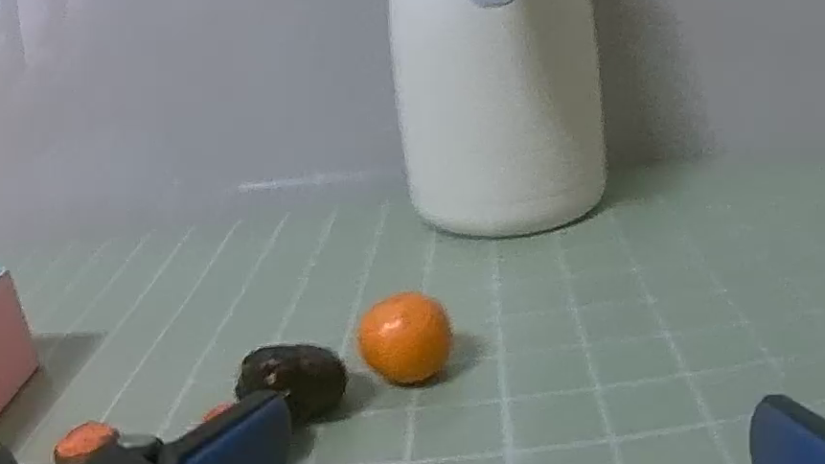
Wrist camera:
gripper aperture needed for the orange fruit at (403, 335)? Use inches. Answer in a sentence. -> It measures about 1.4 inches.
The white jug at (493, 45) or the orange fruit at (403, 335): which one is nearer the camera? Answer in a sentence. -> The nearer one is the orange fruit.
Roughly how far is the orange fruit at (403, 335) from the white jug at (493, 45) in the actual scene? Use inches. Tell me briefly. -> Best guess: 7.0 inches.
